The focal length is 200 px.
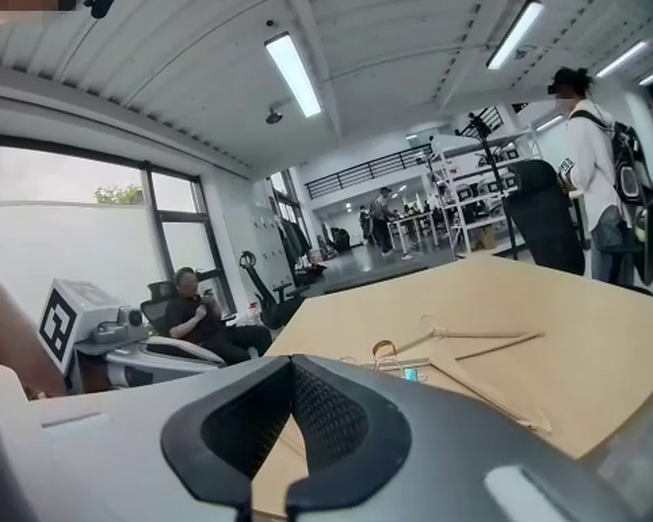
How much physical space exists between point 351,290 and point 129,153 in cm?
260.6

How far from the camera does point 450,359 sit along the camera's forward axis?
1.171ft

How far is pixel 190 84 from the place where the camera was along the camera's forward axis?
51.07 inches

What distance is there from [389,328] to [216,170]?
3185 millimetres

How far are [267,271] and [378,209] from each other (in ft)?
9.31

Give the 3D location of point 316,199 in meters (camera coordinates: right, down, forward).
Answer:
(-0.218, -1.434, 4.685)

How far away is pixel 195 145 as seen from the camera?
213.6cm

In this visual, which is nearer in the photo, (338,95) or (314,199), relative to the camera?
(338,95)

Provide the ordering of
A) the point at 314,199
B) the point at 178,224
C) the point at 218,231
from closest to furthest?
the point at 178,224
the point at 218,231
the point at 314,199

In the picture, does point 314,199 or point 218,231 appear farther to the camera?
point 314,199

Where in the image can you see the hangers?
[451, 354]

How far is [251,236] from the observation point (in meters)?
2.61

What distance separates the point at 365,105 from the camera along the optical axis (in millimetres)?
2675

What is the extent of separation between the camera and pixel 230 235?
2.67 meters

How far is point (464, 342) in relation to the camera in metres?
0.41

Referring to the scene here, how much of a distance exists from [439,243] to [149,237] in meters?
5.06

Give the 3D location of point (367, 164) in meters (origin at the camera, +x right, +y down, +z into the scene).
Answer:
(0.987, -2.178, 4.436)

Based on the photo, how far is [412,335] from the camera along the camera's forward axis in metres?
0.51
